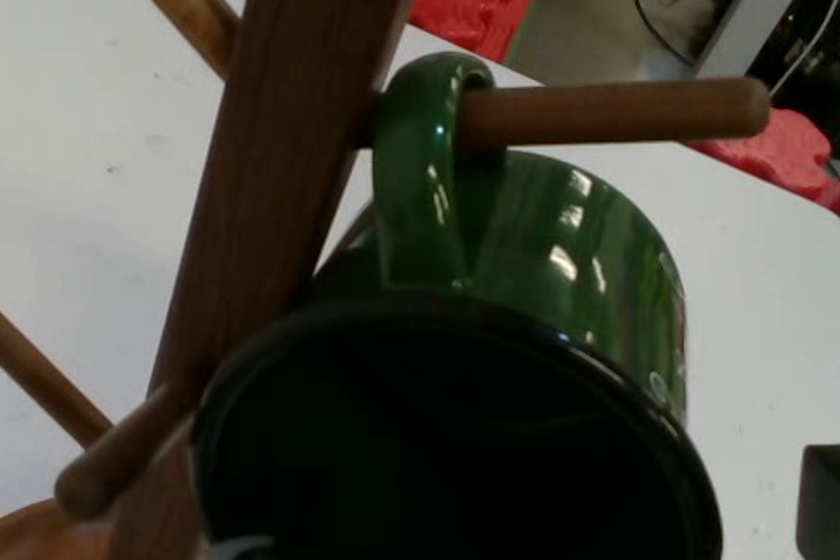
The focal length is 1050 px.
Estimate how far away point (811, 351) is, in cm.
62.0
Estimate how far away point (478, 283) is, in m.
0.161
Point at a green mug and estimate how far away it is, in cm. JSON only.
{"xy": [462, 486], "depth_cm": 20.8}
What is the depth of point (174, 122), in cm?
60.0
